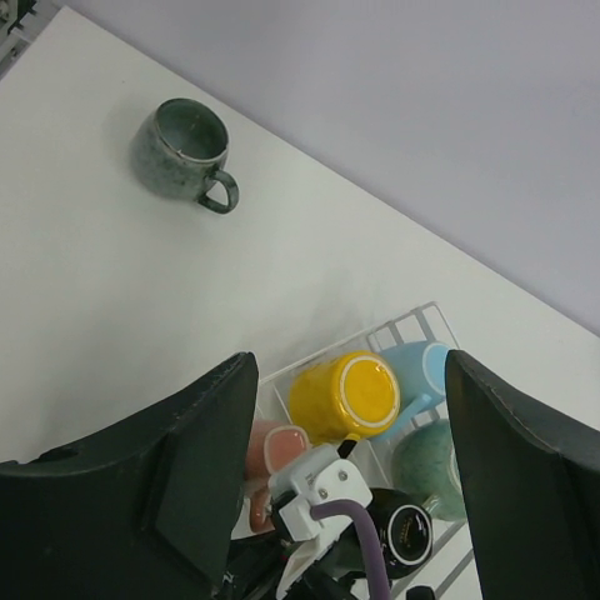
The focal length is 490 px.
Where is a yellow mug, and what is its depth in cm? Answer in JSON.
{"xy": [346, 396], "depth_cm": 45.2}
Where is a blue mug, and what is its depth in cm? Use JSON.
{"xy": [416, 363], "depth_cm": 50.1}
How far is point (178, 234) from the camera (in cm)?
55.6
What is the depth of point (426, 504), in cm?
49.0
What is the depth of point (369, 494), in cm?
29.4
